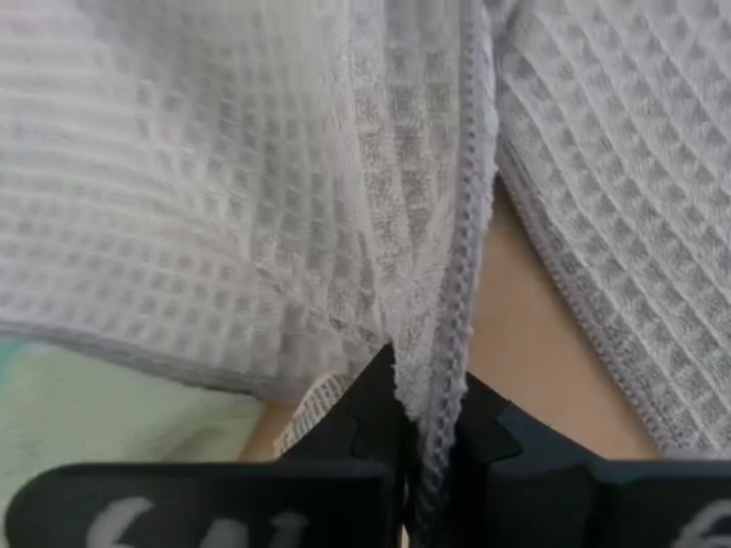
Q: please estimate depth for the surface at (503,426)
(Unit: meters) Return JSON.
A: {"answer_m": 0.067}
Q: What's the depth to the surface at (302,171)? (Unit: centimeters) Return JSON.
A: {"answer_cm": 13.0}
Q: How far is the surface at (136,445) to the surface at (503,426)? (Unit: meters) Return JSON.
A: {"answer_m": 0.102}
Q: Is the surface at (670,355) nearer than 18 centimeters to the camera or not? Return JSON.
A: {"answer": true}
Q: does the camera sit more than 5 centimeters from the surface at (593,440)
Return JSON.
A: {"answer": true}
